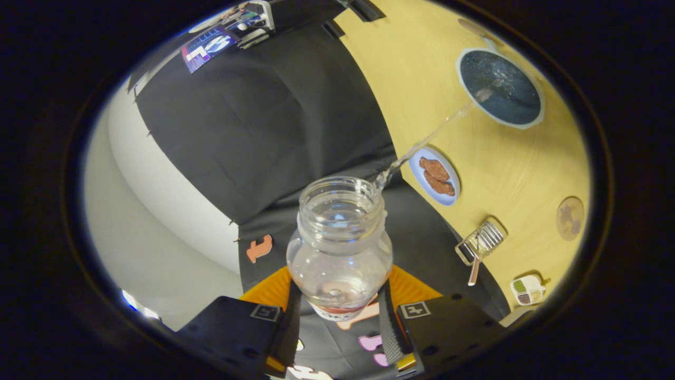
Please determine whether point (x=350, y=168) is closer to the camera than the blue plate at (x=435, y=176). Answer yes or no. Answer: No
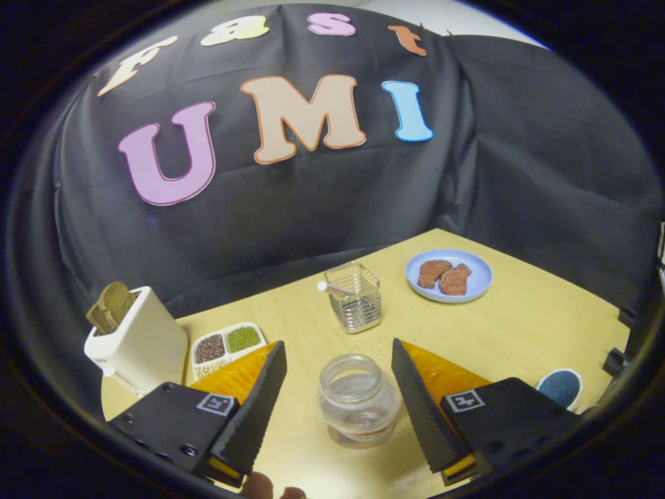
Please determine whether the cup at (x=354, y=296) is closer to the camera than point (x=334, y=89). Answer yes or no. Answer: Yes
